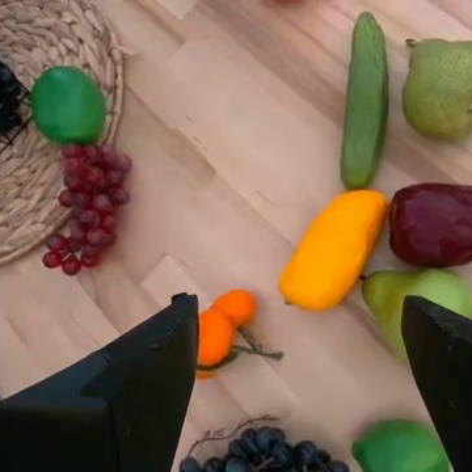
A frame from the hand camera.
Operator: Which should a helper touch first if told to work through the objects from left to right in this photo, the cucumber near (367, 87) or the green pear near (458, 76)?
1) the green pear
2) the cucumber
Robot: 2
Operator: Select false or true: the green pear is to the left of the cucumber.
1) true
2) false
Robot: 2
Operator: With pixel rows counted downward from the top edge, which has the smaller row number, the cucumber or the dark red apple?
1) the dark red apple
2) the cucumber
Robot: 2
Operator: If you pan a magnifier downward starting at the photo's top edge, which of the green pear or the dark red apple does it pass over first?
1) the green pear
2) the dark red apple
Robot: 1
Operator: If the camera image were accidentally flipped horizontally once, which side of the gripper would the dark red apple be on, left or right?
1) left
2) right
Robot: 1
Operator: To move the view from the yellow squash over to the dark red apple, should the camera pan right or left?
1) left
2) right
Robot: 2
